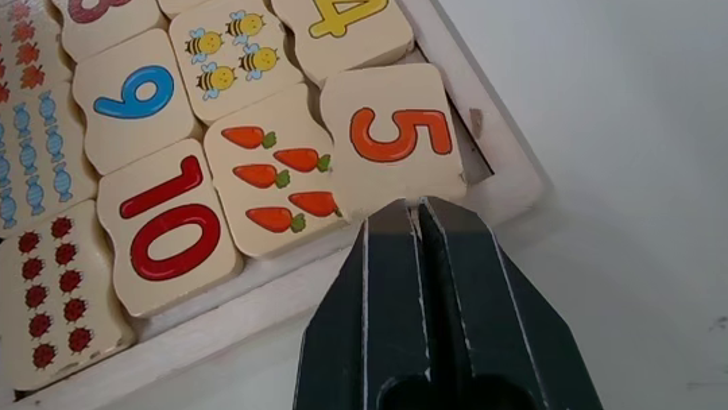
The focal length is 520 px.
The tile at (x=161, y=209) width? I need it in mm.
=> 26 millimeters.
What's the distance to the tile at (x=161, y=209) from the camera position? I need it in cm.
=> 11.8 centimeters.
